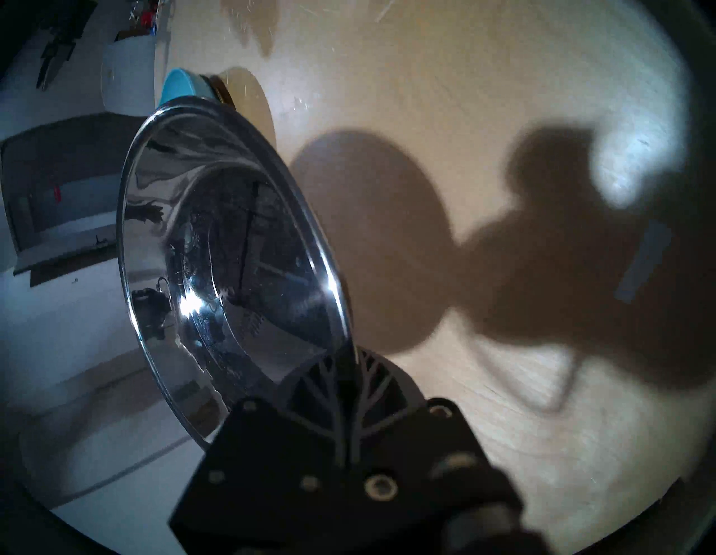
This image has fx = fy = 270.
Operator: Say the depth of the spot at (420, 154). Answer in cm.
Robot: It's roughly 17.2 cm from the lens.
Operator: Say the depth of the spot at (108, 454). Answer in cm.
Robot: The camera is 112.0 cm from the spot at (108, 454).
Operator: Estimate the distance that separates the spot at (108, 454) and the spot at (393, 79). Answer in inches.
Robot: My estimate is 78.0 in.
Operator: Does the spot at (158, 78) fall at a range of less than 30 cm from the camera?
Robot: No
